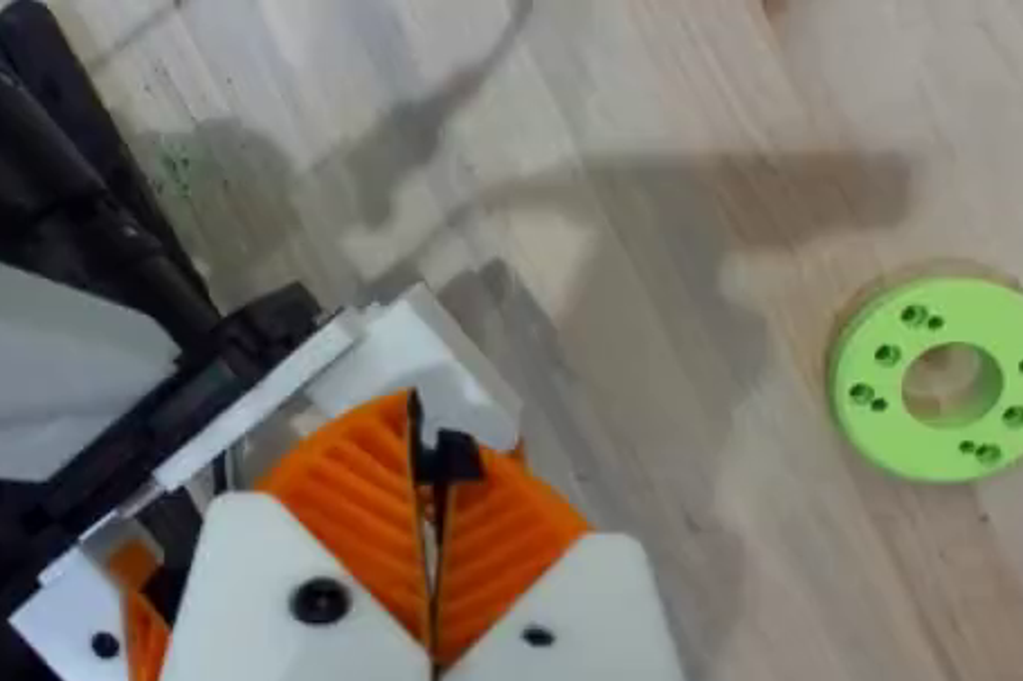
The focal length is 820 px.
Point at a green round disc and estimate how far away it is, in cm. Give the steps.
Location: (938, 318)
Edges: (948, 279), (948, 479)
Apparent size = 479 - 279 = 200 px
Physical size ≈ 8.6 cm
Distance from the camera = focal length × physical size / apparent size = 820 × 8.6 / 200 = 35.3 cm
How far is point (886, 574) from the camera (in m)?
0.386
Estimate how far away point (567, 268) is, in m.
0.383
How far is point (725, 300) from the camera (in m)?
0.371
